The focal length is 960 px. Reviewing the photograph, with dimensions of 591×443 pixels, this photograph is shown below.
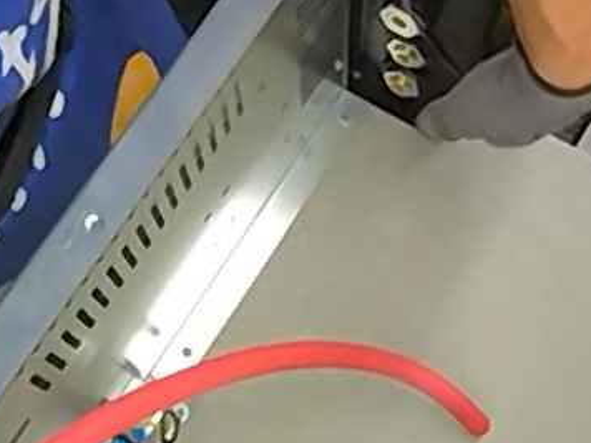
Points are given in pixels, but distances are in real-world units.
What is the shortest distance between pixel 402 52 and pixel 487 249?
16.4cm

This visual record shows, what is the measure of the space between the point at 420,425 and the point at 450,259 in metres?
0.124

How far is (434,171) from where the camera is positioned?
28.26 inches

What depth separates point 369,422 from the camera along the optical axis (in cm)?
67.5

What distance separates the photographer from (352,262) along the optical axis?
0.710 meters

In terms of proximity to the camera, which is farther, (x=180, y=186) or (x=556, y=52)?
(x=180, y=186)

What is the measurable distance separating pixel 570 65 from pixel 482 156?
0.841 ft

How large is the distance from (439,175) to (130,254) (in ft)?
0.976

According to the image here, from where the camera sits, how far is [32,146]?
0.427 meters

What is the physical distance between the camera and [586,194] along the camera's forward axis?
2.312 feet

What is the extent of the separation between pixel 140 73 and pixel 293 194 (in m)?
0.232

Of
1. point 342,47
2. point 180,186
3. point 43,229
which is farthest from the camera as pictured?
point 342,47

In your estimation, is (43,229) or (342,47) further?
(342,47)

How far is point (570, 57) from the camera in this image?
0.456m

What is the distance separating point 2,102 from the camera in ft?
1.135

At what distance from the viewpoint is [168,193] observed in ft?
1.644

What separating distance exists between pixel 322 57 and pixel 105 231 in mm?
271

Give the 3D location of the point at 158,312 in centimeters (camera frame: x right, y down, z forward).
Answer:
(-9.6, 6.4, 66.4)

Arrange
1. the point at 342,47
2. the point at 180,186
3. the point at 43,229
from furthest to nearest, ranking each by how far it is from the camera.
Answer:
the point at 342,47
the point at 180,186
the point at 43,229

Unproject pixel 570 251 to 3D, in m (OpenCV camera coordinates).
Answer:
(0.201, 0.022, 0.703)

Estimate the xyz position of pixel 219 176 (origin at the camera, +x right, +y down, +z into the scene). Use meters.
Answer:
(-0.045, -0.026, 0.566)

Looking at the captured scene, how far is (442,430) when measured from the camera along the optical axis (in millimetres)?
671

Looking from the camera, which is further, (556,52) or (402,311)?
(402,311)
